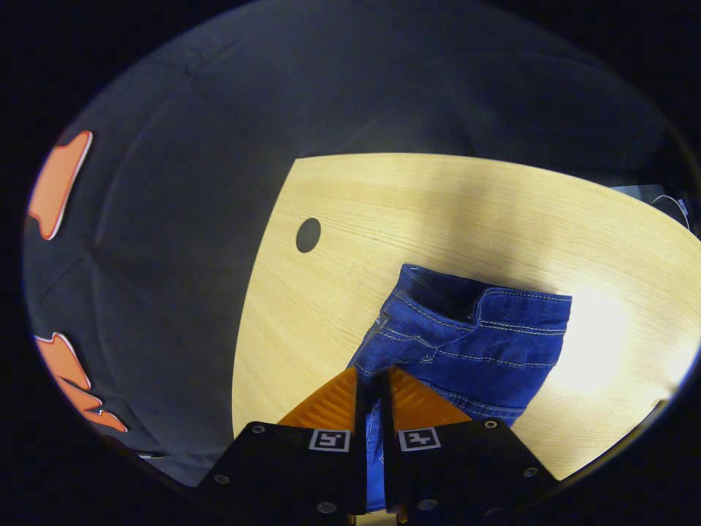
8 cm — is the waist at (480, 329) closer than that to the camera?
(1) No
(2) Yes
1
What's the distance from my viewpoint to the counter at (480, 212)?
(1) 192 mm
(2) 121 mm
1
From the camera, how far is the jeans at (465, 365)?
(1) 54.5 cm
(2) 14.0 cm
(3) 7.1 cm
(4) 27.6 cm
2
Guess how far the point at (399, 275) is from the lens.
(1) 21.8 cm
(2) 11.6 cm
1
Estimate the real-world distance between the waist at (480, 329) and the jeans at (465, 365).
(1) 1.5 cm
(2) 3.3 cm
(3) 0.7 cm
2
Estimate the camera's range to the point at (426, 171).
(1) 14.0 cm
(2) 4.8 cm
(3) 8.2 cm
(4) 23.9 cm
4
